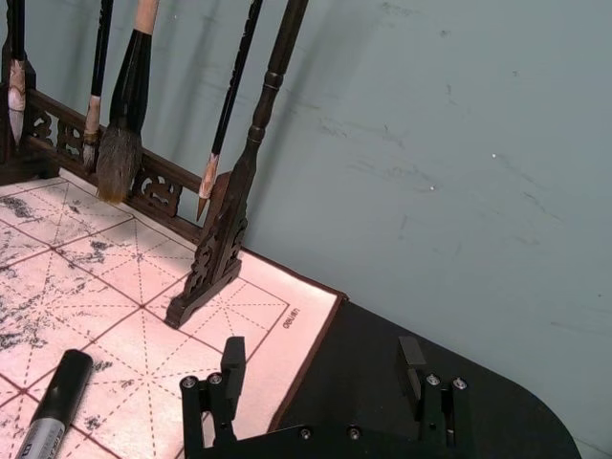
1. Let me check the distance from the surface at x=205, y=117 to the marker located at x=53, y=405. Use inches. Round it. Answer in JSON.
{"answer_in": 12}
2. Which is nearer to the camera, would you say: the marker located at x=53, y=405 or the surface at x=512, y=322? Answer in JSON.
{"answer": "marker located at x=53, y=405"}
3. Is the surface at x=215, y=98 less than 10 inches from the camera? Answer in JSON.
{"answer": false}
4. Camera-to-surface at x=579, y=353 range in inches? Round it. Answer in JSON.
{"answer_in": 15}
